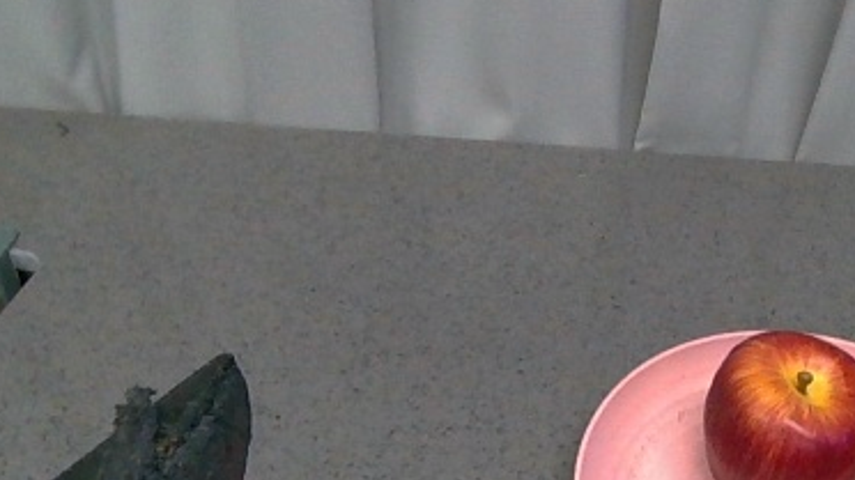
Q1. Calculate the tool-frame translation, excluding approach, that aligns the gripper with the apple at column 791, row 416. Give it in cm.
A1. 9.7 cm right; 19.7 cm down

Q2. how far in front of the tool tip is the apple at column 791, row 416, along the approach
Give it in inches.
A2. 8.3 in

